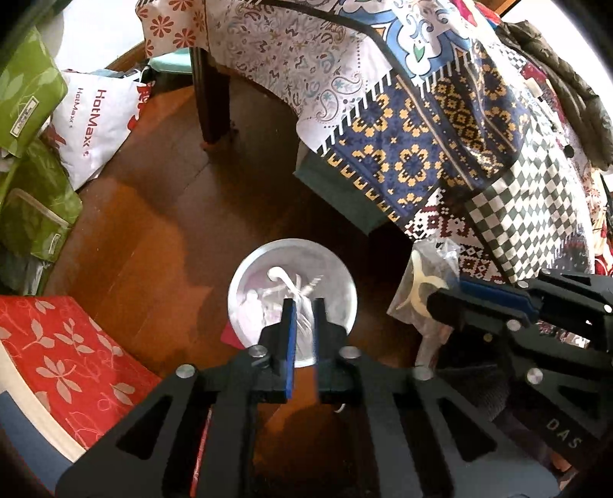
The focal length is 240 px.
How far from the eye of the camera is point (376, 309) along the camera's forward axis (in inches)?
21.90

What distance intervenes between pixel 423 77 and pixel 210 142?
516 mm

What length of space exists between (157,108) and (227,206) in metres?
0.409

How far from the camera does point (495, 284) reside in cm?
9.0

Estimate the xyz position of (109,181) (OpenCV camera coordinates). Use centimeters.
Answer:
(-51.8, -17.1, 43.7)

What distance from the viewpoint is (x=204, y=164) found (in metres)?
0.512

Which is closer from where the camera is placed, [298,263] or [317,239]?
[298,263]

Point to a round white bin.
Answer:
(245, 283)

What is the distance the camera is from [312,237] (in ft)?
1.799

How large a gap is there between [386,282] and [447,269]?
493 millimetres

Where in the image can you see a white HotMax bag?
(96, 118)

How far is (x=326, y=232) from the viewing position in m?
0.559

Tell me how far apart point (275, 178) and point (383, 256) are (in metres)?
0.335

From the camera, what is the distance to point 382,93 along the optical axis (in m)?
0.152

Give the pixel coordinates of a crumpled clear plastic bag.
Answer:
[303, 291]

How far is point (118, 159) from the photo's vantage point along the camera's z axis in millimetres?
450

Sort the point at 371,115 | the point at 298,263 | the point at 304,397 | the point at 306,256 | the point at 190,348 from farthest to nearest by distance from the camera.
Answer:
the point at 304,397, the point at 190,348, the point at 298,263, the point at 306,256, the point at 371,115

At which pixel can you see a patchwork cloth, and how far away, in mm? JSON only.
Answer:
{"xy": [414, 153], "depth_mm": 195}

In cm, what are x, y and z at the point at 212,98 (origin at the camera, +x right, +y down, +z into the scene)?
(-18.9, -29.6, 37.2)

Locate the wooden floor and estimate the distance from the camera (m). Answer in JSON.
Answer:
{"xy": [153, 230], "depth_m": 0.457}

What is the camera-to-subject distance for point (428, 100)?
0.533 feet

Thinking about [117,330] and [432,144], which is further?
[117,330]
